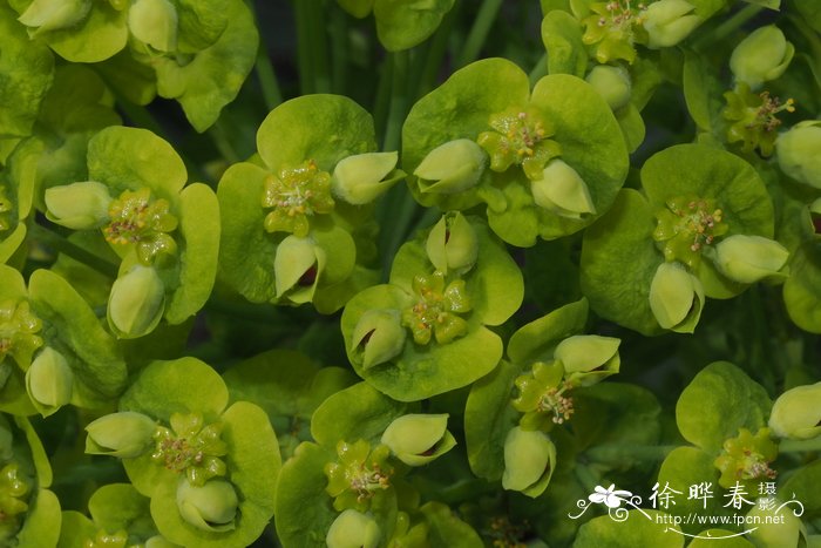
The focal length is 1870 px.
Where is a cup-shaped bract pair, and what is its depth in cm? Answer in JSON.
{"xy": [515, 150], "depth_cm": 17.2}
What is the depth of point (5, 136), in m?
0.180
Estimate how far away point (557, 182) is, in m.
0.170
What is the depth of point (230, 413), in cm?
17.5
